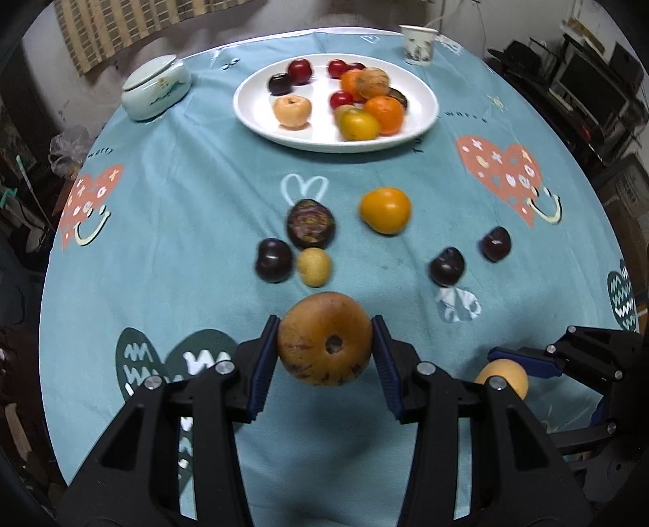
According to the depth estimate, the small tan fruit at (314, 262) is eighteen centimetres from the camera.
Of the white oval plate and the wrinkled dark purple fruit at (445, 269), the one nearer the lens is the wrinkled dark purple fruit.
